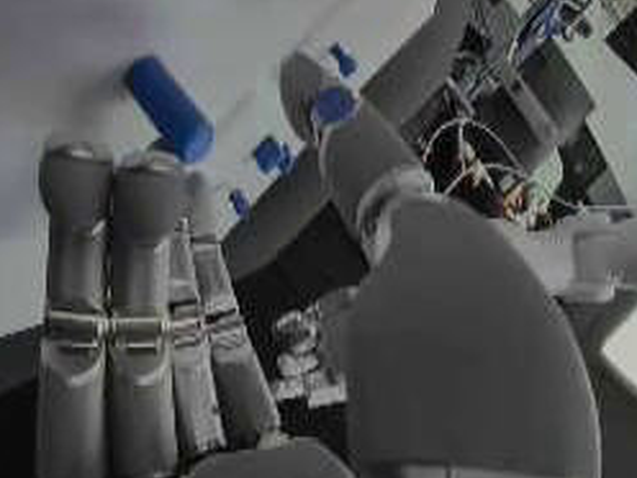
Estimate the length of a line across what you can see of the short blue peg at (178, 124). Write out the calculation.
Real span ≈ 4.3 cm
Edge pixels: (132, 65), (205, 158)
Span in the image = sqrt((205 - 132)^2 + (158 - 65)^2) = 118 px
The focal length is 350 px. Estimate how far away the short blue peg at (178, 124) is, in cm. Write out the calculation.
Distance from the camera = focal length * real span / span in the image = 350 * 4.3 / 118 = 12.8 cm
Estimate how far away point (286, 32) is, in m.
0.19
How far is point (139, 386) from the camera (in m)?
0.08
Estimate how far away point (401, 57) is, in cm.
37.6
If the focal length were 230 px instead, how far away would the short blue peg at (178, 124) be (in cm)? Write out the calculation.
Distance from the camera = focal length * real span / span in the image = 230 * 4.3 / 118 = 8.4 cm
